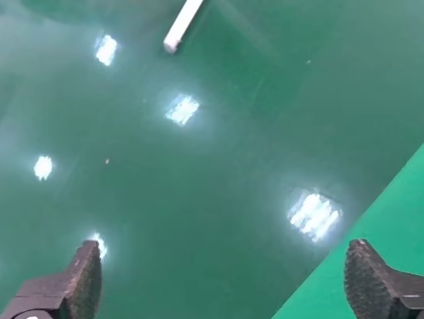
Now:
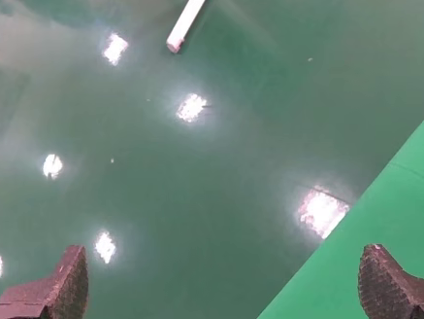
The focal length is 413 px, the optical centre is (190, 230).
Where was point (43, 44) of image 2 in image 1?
[36, 41]
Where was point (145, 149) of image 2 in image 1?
[141, 150]
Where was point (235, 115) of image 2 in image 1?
[236, 116]
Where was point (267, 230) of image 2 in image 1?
[270, 236]
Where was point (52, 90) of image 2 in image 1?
[46, 89]
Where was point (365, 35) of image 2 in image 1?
[373, 34]
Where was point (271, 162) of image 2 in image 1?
[274, 166]
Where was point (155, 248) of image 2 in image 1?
[152, 253]
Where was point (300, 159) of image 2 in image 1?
[304, 163]
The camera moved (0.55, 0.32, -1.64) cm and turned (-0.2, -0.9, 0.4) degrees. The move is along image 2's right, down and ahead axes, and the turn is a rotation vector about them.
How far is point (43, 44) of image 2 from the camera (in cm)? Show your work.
Same point in image 1: (36, 41)
Lens distortion: small
With the camera's turn undone = (36, 41) rotated by (0.2, 0.9, -0.4) degrees = (42, 41)
Shift in y = 41 − 44 = -3 px, too small to triangulate
Estimated depth ≈ 70.3 cm
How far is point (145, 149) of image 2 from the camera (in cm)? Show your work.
Same point in image 1: (141, 150)
Lens distortion: small
With the camera's turn undone = (141, 150) rotated by (0.2, 0.9, -0.4) degrees = (147, 149)
Shift in x = 147 − 145 = 2 px, too small to triangulate
Estimated depth ≈ 50.2 cm
